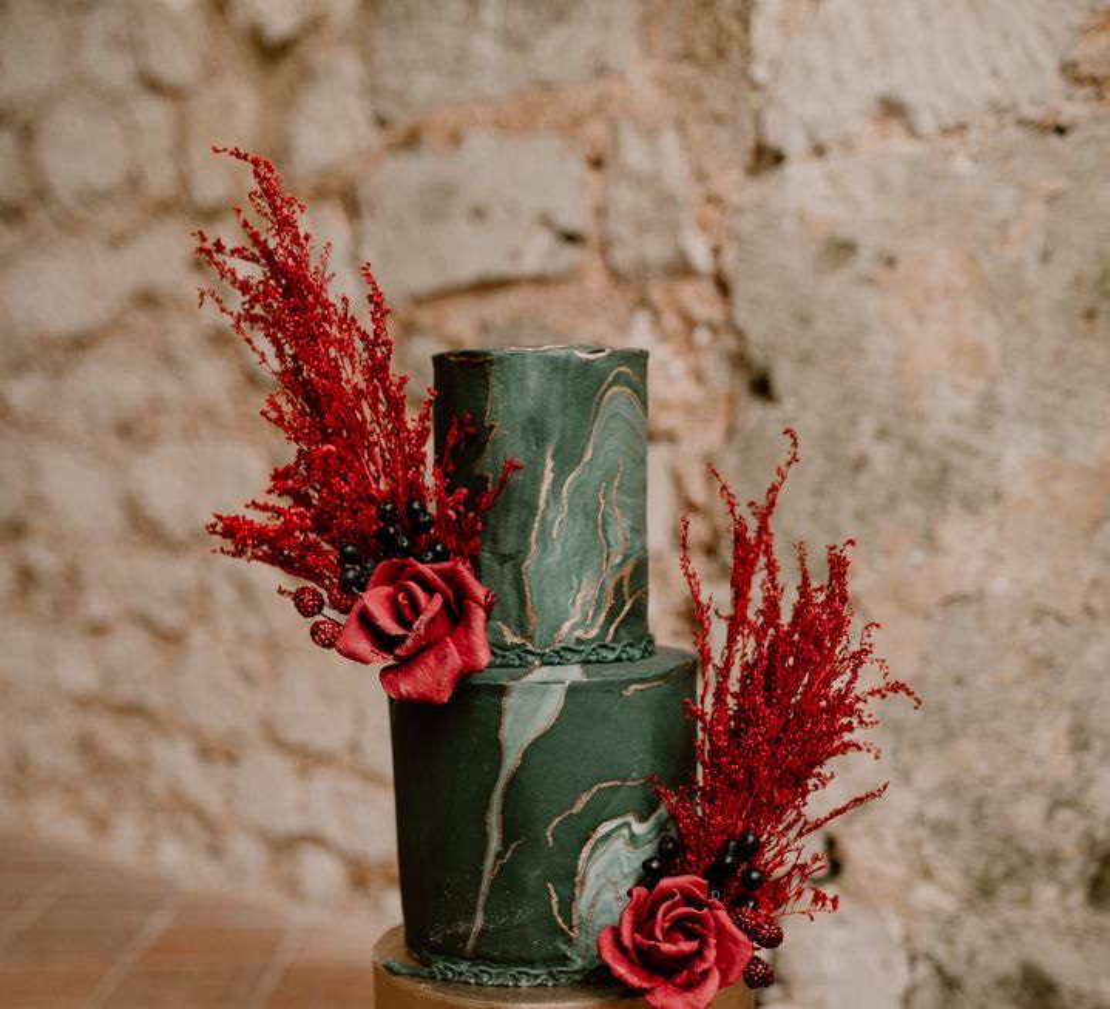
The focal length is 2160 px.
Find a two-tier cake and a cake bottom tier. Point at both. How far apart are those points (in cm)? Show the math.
Two-tier cake: pixel (548, 681), depth ≈ 103.2 cm
Cake bottom tier: pixel (533, 813), depth ≈ 103.2 cm
Difference in the image plane ≈ 6.4 cm
Depth difference = 103.2 − 103.2 = 0.0 cm
Straight-line distance = √(difference in the image plane² + depth difference²) = √(6.4² + 0.0²) = 6.4 cm
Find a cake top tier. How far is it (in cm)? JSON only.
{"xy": [558, 497], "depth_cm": 105.8}
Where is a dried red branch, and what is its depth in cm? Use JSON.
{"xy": [774, 708], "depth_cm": 104.1}
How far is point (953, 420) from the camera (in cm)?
128.7
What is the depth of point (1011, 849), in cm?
126.1
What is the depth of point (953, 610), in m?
1.287
